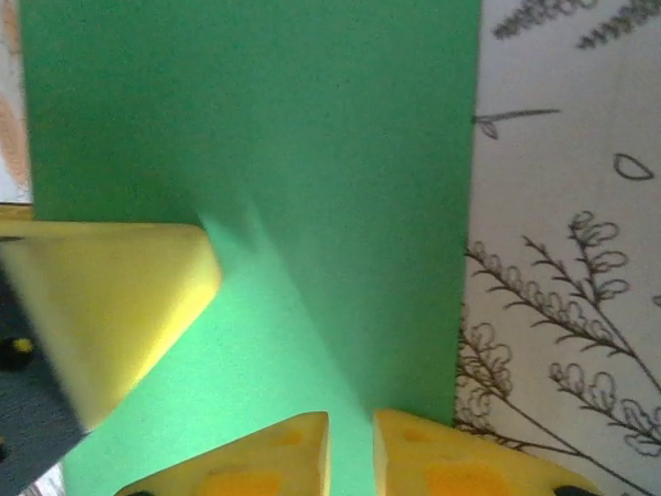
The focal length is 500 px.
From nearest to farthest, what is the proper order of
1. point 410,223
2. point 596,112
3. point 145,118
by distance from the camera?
point 596,112 < point 410,223 < point 145,118

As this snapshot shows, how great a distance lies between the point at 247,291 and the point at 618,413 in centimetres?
7.2

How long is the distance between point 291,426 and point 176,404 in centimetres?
6.9

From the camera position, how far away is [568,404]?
67 millimetres

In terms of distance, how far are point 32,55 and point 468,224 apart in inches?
5.07

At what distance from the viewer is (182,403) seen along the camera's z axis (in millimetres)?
138

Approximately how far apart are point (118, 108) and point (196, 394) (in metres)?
0.074

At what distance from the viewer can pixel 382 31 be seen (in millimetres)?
70

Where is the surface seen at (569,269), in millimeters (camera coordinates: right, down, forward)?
(30, 3, 62)

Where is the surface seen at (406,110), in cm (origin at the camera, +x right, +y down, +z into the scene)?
(1.1, -2.0, 7.1)

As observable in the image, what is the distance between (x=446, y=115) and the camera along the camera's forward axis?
0.221ft

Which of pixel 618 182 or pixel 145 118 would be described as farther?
pixel 145 118

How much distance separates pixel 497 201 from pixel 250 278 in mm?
57

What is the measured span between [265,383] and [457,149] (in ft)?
0.232

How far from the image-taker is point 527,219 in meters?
0.064

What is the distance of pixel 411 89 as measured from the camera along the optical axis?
70mm

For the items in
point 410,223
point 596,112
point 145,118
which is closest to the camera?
point 596,112

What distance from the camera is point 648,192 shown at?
0.053 metres

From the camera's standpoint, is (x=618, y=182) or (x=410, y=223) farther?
(x=410, y=223)

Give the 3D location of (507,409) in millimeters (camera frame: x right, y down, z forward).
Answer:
(27, 24, 74)

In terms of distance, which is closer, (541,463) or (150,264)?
(541,463)

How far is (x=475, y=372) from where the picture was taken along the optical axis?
7.7 cm

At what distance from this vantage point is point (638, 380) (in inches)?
2.34
